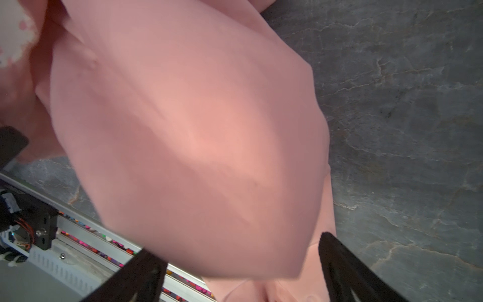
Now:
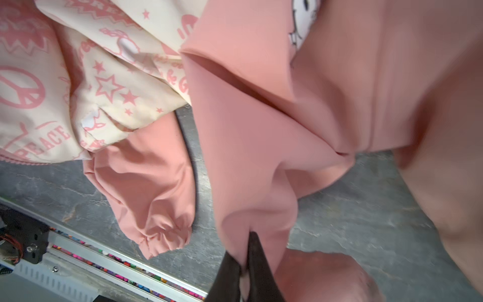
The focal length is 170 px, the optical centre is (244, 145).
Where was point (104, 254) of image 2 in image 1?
[108, 240]
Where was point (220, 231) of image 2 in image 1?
moved
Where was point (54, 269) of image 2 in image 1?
[61, 257]
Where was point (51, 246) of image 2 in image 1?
[60, 232]
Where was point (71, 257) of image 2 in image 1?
[78, 244]
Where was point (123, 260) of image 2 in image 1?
[126, 247]
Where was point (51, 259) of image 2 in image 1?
[59, 245]
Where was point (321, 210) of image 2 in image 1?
[356, 172]
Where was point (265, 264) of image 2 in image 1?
on the gripper
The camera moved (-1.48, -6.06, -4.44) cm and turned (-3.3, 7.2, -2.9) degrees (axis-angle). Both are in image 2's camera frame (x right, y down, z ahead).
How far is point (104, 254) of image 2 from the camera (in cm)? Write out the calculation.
Same point in image 1: (108, 240)
Lens distortion: small, but non-square pixels can throw off triangulation
Depth by eye ≈ 28.6 cm
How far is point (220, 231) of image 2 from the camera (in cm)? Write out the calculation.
Same point in image 1: it moved, so can't triangulate
Depth by eye ≈ 8.0 cm
